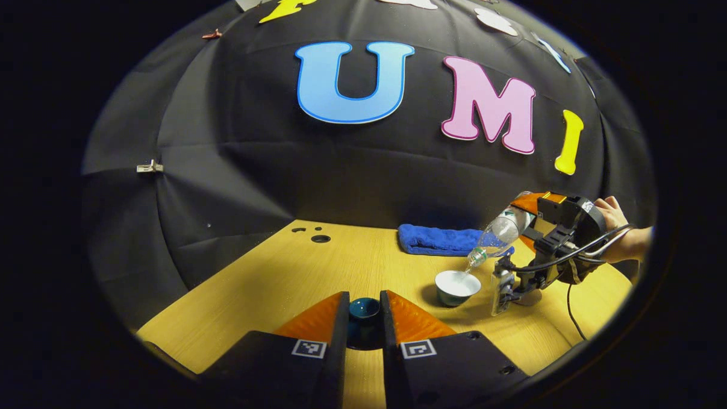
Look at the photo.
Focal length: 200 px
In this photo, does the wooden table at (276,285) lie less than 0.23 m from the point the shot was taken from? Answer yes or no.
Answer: no
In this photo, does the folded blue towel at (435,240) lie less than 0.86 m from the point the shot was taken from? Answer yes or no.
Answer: yes
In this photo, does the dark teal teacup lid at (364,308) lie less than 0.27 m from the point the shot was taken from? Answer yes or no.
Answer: yes
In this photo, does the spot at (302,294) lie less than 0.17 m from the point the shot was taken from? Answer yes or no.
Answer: no
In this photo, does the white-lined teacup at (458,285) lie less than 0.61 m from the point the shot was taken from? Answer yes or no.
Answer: yes
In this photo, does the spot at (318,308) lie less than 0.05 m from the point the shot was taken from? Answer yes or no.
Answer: no
